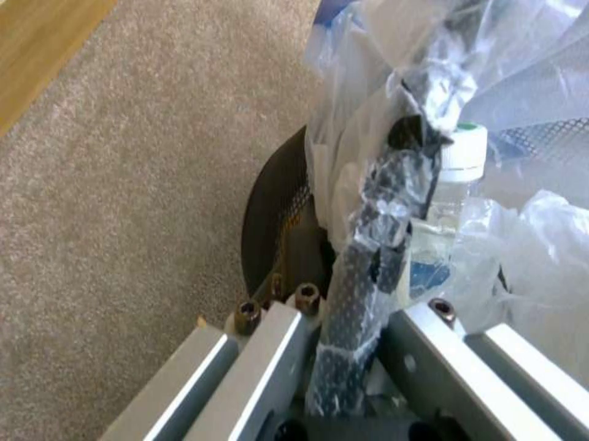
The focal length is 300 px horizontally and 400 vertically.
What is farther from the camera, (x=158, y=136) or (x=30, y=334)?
(x=158, y=136)

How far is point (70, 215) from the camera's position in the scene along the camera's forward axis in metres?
0.291

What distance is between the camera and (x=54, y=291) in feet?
0.909

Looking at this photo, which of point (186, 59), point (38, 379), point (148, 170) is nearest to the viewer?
point (38, 379)

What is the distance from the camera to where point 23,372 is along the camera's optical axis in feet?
0.851

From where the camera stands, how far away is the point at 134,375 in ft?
0.953

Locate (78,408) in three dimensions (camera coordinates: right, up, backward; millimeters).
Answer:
(-196, -128, -270)

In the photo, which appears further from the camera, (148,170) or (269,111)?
(269,111)

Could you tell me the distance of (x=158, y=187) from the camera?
0.326 metres

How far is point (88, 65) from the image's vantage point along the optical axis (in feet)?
1.046

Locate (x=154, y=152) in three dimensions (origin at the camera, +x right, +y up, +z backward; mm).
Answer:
(-154, 59, -330)

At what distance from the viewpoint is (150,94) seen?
1.110 ft

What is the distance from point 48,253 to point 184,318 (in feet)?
0.442

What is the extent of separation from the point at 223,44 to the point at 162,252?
213 mm

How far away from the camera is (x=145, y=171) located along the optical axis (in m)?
0.324

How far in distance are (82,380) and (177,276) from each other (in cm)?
10.8

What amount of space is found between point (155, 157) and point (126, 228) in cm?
6.6
